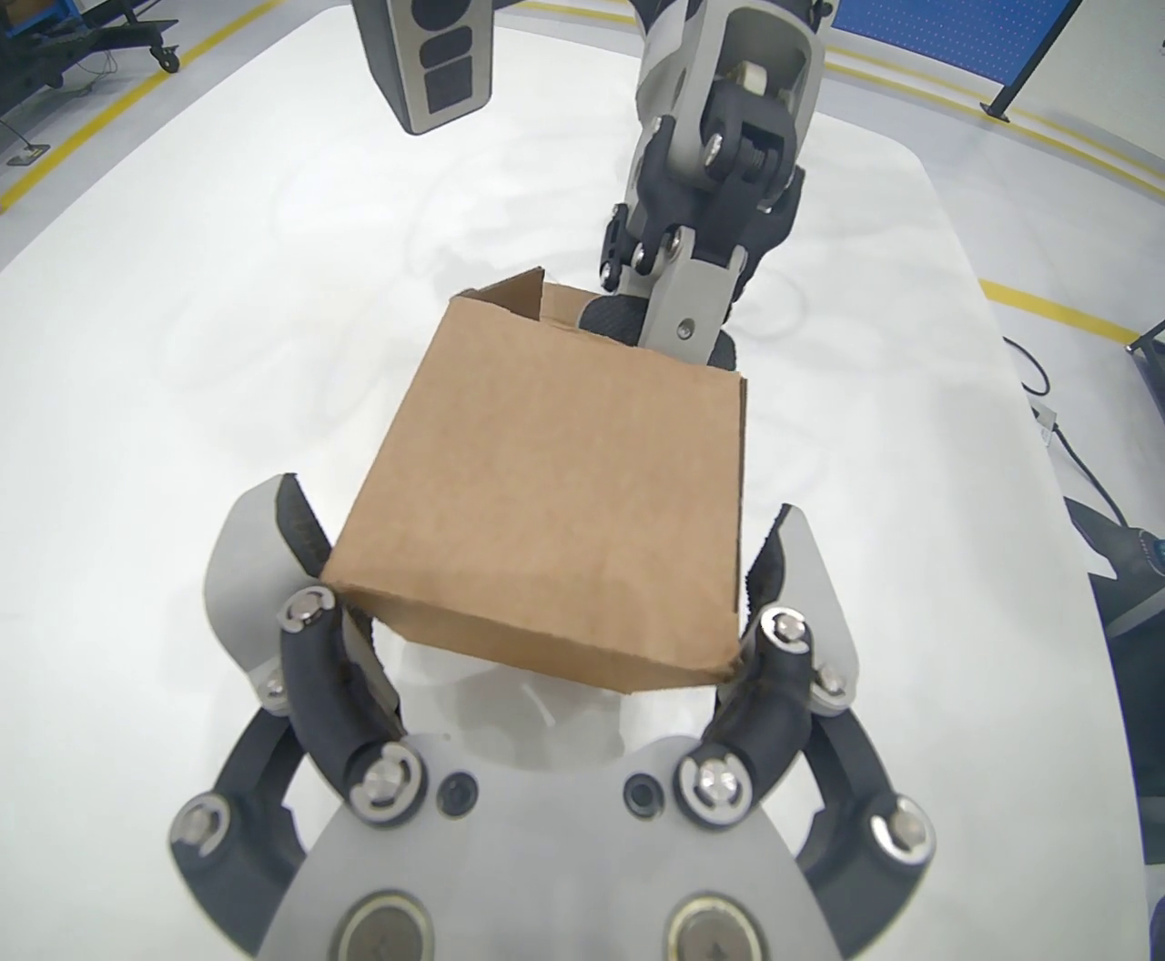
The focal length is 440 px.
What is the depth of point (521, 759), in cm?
13.8
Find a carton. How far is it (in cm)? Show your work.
Position in the image: (554, 510)
Endpoints: (392, 421), (738, 586)
Apparent size = √((738 - 392)² + (586 - 421)²) = 383 px
True size ≈ 8.2 cm
Distance = focal length · true size / apparent size = 440 · 8.2 / 383 = 9.4 cm
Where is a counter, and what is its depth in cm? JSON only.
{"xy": [181, 318], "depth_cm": 19.9}
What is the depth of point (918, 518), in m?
0.200
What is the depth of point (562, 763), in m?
0.138
